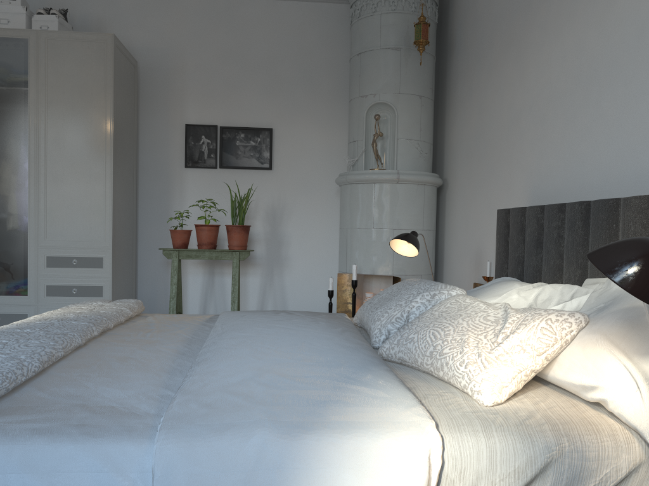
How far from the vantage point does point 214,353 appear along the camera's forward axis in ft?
4.91

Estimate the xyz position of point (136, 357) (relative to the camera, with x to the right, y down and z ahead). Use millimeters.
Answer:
(-522, 291, 1561)

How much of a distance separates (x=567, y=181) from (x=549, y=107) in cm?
40

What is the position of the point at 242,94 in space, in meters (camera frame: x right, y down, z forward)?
(-0.65, -1.26, 4.46)

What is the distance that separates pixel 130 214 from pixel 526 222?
9.53 feet

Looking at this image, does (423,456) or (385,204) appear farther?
(385,204)

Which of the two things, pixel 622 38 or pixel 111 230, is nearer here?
pixel 622 38

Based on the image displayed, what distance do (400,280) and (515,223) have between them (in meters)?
1.28

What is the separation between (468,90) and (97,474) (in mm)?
3336

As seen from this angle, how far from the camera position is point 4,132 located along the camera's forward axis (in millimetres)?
6121

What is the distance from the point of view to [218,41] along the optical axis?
4431 millimetres

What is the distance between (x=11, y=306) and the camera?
144 inches

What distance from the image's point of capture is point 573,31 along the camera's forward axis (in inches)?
93.3

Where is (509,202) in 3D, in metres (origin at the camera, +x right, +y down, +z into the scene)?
(0.98, -0.27, 2.98)

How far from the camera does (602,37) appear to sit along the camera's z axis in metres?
2.15

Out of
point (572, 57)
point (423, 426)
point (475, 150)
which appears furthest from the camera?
point (475, 150)

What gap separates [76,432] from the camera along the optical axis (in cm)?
107

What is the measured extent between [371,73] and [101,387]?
10.3 feet

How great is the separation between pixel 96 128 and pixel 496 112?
8.24ft

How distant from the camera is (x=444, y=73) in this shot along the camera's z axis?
4221mm

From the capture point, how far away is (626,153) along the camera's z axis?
1.99 meters

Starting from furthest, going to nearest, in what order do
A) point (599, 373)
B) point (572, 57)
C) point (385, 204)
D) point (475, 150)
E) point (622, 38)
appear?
point (385, 204) → point (475, 150) → point (572, 57) → point (622, 38) → point (599, 373)

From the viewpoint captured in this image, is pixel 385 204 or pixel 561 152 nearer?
pixel 561 152
